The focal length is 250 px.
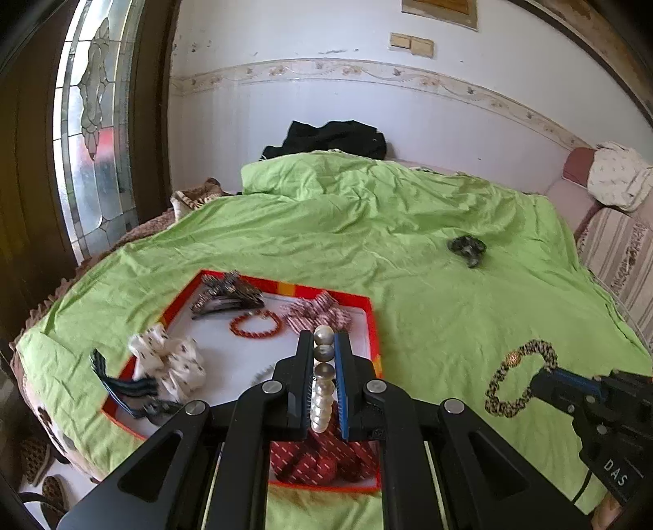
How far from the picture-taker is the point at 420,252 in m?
0.557

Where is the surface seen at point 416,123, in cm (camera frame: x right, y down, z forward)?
(35.1, -56.9, 79.0)

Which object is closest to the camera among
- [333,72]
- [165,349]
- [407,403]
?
[407,403]

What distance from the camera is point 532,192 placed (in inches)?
31.43

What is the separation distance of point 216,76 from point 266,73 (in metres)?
0.255

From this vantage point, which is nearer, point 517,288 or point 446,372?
point 446,372

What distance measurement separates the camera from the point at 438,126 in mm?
777

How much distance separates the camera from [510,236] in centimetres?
60.2

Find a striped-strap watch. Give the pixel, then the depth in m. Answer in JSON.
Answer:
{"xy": [135, 391], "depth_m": 0.167}

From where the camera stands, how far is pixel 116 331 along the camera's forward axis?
0.815 feet

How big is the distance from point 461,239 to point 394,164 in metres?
0.309

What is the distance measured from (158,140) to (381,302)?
1.156m

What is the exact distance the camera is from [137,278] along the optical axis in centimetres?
33.9

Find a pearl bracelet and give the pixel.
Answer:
(323, 379)

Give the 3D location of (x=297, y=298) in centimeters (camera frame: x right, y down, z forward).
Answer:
(-4.1, 3.8, 36.8)

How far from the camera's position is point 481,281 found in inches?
18.97

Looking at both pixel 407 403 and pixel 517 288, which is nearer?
pixel 407 403

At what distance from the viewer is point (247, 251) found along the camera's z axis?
48.4 cm

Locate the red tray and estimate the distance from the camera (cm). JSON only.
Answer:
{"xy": [374, 326], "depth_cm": 31.0}

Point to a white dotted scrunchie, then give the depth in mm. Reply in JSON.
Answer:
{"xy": [169, 363], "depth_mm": 210}

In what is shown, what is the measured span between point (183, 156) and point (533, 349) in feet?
4.503
